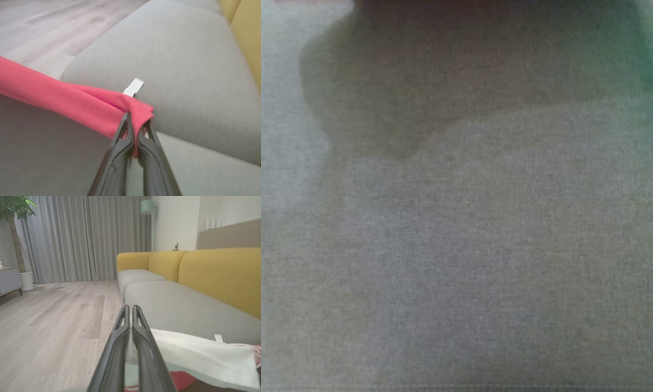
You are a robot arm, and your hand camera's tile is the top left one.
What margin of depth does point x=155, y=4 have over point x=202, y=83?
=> 58.3 cm
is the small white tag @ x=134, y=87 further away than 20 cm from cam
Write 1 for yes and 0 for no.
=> 1
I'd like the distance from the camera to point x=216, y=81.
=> 44.7 cm
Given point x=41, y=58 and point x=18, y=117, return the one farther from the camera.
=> point x=41, y=58
